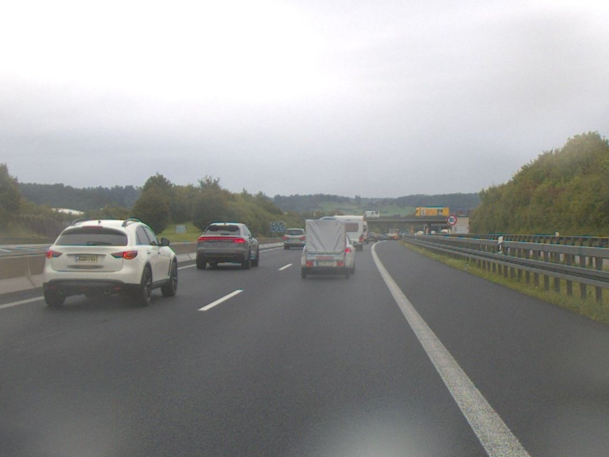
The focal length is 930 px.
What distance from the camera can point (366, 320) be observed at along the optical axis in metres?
15.4

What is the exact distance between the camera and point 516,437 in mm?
6786

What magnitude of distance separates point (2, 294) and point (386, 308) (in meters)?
8.48

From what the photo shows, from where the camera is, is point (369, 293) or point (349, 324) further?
point (369, 293)

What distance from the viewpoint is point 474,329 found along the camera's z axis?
45.7 ft

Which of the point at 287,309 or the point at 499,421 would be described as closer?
the point at 499,421

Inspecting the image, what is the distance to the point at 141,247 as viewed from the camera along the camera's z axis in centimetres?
1804

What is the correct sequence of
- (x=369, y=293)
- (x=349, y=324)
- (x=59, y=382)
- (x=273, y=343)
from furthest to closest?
(x=369, y=293) → (x=349, y=324) → (x=273, y=343) → (x=59, y=382)

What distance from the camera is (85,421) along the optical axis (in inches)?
294

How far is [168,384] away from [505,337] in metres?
5.70

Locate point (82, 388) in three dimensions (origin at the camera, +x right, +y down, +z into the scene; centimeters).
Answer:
(-209, 144, 894)

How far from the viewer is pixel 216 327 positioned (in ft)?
47.9

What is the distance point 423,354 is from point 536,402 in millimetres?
3177

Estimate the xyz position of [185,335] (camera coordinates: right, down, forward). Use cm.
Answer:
(-169, 146, 1340)

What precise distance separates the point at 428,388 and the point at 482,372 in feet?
4.21

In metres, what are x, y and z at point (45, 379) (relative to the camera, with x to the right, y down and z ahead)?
(-2.63, 1.46, 9.62)

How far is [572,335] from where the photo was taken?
13.6 meters

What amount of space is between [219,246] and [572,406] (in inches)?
1075

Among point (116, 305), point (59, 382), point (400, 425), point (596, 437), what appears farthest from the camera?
point (116, 305)

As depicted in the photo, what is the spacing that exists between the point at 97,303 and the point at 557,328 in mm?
8265

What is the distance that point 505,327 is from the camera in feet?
47.7

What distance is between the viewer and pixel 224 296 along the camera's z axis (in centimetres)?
2077

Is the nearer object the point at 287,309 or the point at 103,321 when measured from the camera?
the point at 103,321
